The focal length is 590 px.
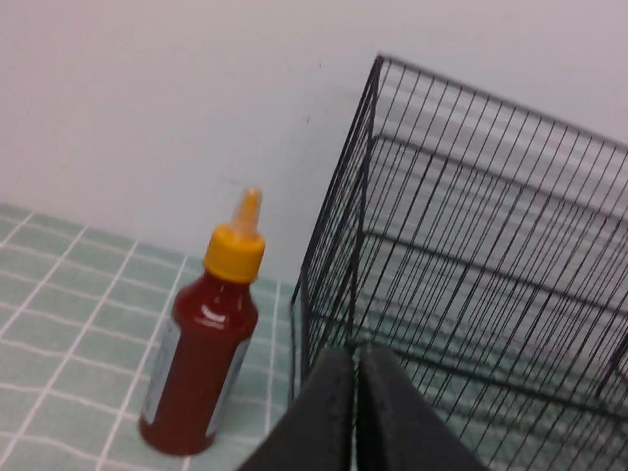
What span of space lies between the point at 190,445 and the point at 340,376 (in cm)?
30.5

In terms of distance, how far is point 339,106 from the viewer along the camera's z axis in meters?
0.550

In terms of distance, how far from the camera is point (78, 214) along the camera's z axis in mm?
589

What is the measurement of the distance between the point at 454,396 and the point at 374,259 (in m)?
0.153

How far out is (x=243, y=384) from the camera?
45.5 cm

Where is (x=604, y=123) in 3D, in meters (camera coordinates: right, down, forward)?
(0.276, -0.106, 0.550)

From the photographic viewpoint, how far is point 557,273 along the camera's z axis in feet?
2.013

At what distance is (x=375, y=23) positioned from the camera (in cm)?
52.0

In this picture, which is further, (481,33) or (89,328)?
(481,33)

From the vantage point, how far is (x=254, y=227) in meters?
0.341

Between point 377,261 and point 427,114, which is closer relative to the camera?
point 427,114

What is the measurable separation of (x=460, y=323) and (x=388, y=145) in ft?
0.711

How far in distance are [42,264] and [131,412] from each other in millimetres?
181

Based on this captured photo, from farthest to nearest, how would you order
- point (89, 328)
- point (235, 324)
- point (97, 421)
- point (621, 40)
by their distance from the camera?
point (621, 40), point (89, 328), point (97, 421), point (235, 324)

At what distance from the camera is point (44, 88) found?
0.542 m

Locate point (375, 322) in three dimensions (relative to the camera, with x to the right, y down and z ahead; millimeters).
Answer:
(64, 90, 611)

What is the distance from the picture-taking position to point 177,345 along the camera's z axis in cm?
34.9

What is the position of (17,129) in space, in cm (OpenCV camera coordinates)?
(-26.8, -9.6, 55.6)

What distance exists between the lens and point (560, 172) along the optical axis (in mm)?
572

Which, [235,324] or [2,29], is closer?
[235,324]

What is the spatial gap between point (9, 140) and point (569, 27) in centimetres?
51.5

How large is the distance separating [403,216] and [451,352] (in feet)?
0.494

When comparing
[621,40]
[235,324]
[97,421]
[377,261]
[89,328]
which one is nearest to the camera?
[235,324]
